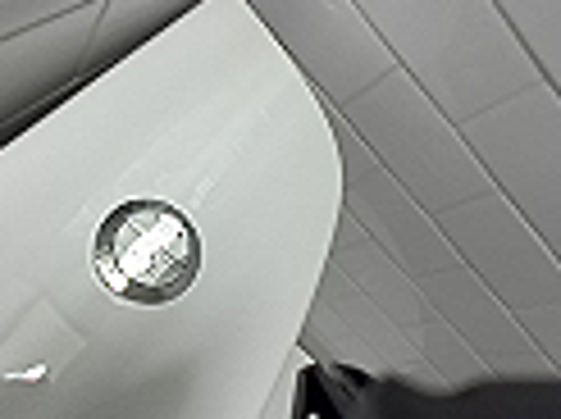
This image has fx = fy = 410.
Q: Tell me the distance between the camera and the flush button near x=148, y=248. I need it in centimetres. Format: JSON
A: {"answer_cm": 22.6}
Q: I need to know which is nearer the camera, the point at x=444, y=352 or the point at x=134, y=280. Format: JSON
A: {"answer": "point at x=134, y=280"}
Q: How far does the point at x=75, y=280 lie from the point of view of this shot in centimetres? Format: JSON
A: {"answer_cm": 19.9}
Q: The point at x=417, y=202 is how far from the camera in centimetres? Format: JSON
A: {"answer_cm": 45.2}
